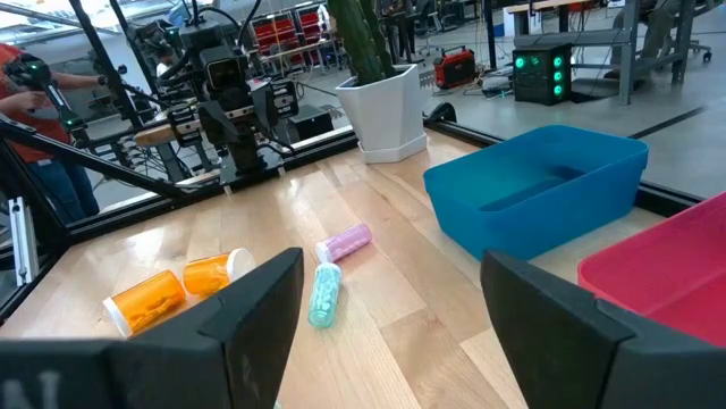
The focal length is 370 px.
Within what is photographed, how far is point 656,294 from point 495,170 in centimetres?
21.3

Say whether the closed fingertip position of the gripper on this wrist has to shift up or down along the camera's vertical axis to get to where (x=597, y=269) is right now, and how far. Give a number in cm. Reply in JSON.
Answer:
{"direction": "down", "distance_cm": 2.4}

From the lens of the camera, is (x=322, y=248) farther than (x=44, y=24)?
No

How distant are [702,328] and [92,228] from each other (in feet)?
2.791

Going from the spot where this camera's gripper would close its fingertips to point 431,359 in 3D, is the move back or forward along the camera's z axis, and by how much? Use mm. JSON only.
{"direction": "forward", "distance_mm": 159}

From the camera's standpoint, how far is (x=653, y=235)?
0.243 metres

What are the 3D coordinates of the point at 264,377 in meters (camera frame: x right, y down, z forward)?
(-0.020, 0.035, 0.074)

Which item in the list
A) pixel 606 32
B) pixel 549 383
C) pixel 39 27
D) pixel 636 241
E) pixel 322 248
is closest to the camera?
pixel 549 383

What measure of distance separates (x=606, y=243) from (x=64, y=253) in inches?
32.15

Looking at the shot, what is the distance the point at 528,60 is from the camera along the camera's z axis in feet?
11.463

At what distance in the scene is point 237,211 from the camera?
0.615 meters

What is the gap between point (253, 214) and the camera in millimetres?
590

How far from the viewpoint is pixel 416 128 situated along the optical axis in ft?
2.118

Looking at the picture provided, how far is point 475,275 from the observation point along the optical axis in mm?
340

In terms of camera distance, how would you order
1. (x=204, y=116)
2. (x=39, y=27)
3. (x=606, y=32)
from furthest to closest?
1. (x=39, y=27)
2. (x=606, y=32)
3. (x=204, y=116)

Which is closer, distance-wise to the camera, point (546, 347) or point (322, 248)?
point (546, 347)

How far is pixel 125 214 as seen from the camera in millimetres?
691

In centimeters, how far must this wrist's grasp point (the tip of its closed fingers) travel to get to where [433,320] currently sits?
21.3

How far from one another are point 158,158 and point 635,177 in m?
2.433

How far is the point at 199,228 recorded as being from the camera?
1.938ft

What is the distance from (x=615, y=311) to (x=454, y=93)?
5052 millimetres

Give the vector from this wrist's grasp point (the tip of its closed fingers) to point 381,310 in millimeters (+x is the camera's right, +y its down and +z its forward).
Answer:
(6, 78, 218)

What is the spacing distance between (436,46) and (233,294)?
557.0 cm

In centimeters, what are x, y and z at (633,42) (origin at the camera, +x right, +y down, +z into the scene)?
(226.2, -134.7, 300.7)

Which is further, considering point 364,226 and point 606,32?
point 606,32

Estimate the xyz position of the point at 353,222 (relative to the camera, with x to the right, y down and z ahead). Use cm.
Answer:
(-1.4, 2.5, 48.8)

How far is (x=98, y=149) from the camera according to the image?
1.986 m
